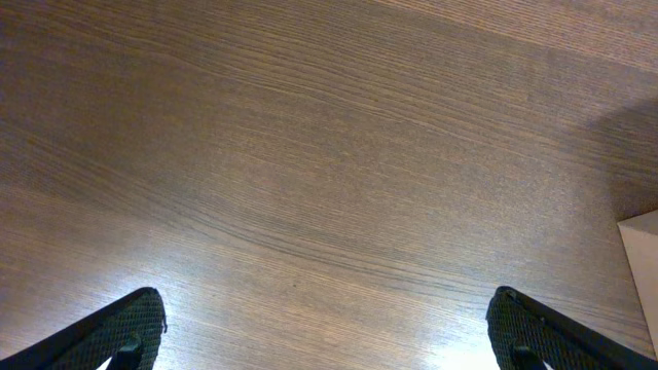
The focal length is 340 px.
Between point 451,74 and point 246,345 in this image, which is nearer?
point 451,74

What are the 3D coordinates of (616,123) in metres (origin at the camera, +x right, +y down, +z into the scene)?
(0.279, -0.060, 0.322)

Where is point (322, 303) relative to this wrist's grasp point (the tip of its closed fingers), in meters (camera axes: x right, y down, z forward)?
(-0.008, 0.096, 0.270)

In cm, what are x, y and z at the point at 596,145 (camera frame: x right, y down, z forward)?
(26.2, -4.0, 32.5)

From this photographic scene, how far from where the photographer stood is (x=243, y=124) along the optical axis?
0.34 metres

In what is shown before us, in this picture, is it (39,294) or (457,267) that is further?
(39,294)

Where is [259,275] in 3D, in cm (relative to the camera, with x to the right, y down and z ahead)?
(-7.8, 9.9, 36.5)

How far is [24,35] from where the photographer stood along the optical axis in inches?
13.64

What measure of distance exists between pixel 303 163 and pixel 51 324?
35.7 centimetres

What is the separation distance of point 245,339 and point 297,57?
31.3 cm

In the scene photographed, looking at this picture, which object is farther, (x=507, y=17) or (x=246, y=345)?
(x=246, y=345)

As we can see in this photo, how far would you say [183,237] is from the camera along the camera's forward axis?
36.5cm

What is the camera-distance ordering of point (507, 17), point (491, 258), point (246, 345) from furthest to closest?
point (246, 345) → point (491, 258) → point (507, 17)

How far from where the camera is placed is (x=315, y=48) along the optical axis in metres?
0.33

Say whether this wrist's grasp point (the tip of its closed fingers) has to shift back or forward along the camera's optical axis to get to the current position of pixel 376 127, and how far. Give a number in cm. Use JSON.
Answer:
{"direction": "forward", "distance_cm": 24.1}

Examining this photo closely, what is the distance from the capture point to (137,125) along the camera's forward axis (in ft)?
1.15

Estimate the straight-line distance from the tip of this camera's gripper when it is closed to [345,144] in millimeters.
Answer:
257

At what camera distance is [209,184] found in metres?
0.35

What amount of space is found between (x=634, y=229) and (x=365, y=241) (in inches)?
9.98

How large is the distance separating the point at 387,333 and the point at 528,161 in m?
0.23

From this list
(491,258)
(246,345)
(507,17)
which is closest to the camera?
(507,17)

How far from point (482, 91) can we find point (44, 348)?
35.4cm

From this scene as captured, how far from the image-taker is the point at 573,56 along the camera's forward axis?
0.32 m

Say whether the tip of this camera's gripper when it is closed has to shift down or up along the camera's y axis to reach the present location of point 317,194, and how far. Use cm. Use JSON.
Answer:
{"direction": "up", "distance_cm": 2.4}

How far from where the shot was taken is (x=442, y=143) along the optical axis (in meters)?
0.34

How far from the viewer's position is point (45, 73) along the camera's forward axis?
13.80 inches

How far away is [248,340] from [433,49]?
36.8cm
